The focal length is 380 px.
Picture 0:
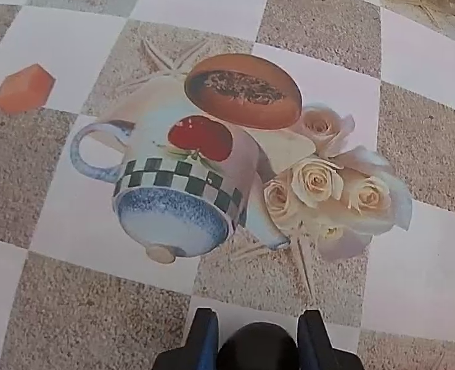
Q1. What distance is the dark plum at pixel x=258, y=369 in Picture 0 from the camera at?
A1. about 4 in

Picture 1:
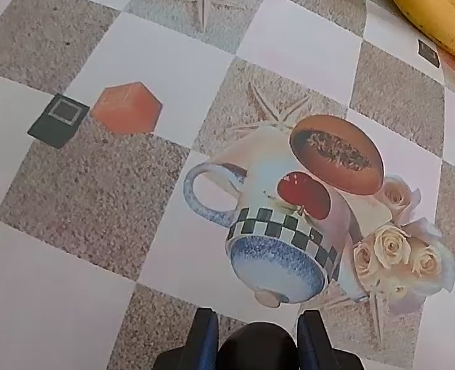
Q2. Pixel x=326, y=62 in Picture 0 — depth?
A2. about 7 in

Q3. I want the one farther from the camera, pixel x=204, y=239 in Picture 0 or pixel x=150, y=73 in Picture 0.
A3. pixel x=150, y=73 in Picture 0

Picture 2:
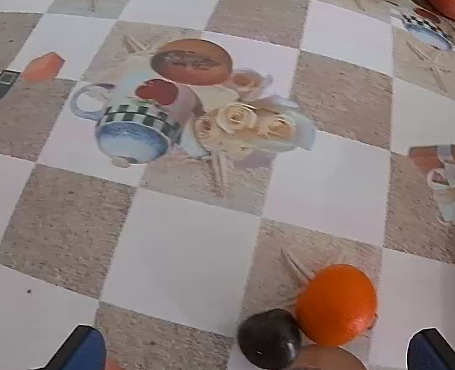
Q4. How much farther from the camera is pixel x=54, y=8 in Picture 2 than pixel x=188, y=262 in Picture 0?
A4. 5 in

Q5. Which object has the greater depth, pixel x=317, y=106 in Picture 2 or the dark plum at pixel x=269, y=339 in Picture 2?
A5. pixel x=317, y=106 in Picture 2

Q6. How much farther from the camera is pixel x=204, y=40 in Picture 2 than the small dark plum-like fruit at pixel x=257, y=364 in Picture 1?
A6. 6 in

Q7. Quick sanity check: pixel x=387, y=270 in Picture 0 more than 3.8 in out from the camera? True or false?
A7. true

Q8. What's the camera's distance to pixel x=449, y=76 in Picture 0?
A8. about 8 in

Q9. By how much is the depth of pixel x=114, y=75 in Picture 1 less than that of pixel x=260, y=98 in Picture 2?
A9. 2 in

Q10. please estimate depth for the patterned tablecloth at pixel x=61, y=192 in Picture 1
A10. about 6 in

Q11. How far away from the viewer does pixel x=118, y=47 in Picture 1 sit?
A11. about 7 in

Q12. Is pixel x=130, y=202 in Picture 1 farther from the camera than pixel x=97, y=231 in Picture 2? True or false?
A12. false

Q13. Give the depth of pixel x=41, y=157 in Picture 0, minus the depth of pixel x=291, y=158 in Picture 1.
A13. -1 in

